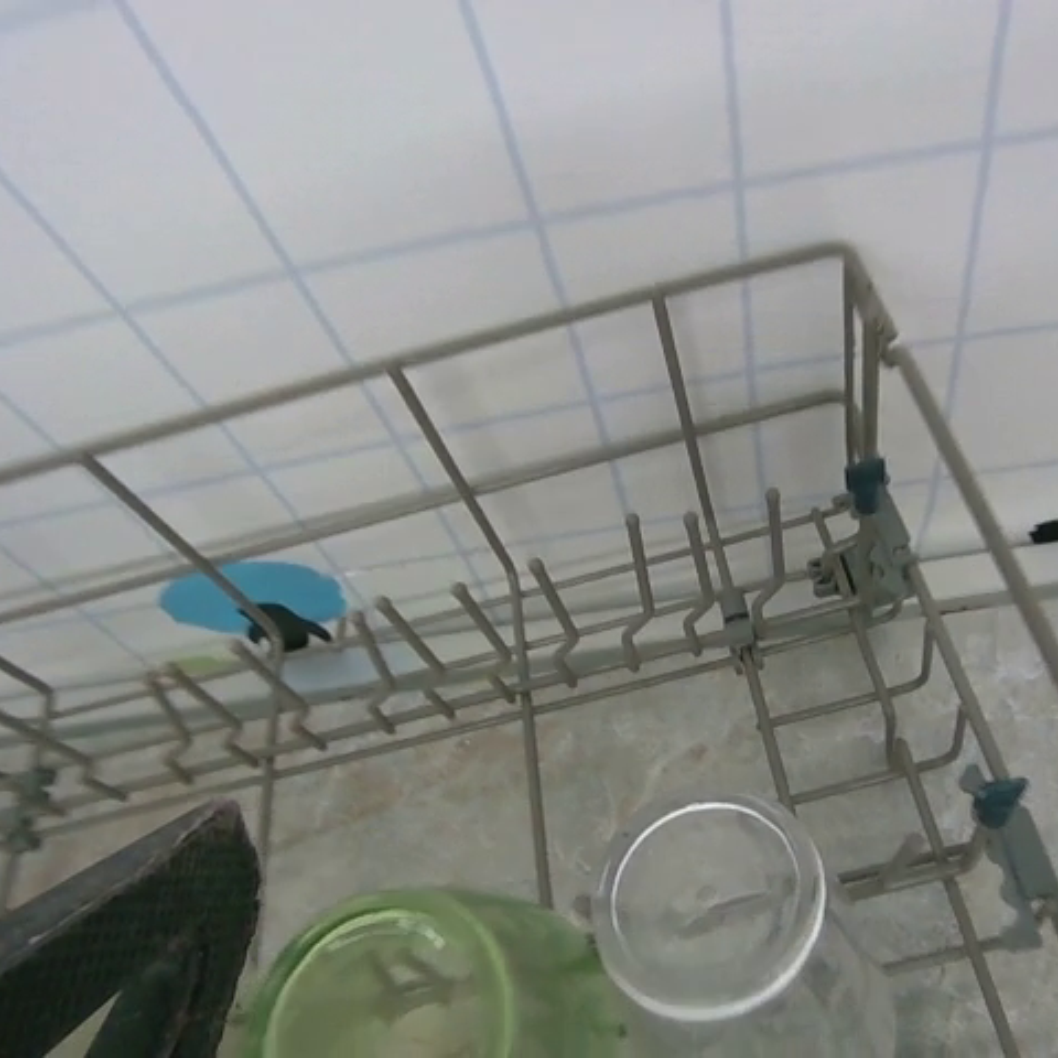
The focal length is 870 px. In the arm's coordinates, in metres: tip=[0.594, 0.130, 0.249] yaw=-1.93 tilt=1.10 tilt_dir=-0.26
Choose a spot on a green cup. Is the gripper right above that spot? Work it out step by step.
Green cup: at (415, 981)
Going straight down, the gripper lands at: (769, 1002)
Error right in the picture ≈ -0.082 m
Error up in the picture ≈ 0.005 m
Picture right, in the arm's axes = (cos(yaw), sin(yaw)) = (cos(-1.93), sin(-1.93)) = (-0.352, -0.936)
Picture up, in the arm's axes = (-sin(yaw), cos(yaw)) = (0.936, -0.352)
Move = error right × picture right + error up × picture up = -0.082 × (-0.352, -0.936) + 0.005 × (0.936, -0.352) = (0.034, 0.075) m
Goal = tip + move = (0.594, 0.130) + (0.034, 0.075) = (0.628, 0.205) m
Length of the move = √(0.034² + 0.075²) = 0.082 m
Lined up (within 0.02 m)? 0.082 ≥ 0.02, so no
